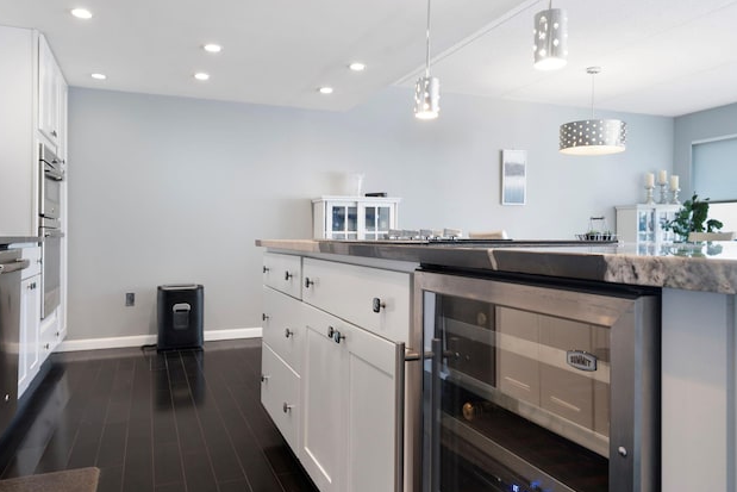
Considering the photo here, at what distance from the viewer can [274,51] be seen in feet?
12.2

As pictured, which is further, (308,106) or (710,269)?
(308,106)

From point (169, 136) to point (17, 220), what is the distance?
1.75 m

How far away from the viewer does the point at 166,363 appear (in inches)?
157

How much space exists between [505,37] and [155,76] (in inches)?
107

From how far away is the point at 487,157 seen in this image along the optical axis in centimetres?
595

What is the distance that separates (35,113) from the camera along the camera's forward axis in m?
3.31

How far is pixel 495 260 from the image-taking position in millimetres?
839

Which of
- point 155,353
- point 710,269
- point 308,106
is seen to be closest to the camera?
point 710,269

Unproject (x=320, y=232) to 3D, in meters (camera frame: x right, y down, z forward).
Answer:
(-0.45, -0.12, 5.10)

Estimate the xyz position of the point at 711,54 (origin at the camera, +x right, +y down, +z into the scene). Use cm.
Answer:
(285, -159, 451)

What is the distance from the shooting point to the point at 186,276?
489cm

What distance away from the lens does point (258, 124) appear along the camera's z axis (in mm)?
5092

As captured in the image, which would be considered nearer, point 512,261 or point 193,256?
point 512,261

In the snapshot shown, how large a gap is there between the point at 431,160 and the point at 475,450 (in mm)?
4912

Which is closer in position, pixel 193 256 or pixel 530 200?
pixel 193 256

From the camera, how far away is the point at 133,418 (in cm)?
274

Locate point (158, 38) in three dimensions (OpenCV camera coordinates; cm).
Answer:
(-134, -133, 348)

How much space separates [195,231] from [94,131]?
3.83ft

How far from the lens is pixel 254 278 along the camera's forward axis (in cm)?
509

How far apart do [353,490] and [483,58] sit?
13.2 feet

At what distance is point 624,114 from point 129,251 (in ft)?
19.0

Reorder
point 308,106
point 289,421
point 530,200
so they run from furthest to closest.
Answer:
point 530,200 → point 308,106 → point 289,421
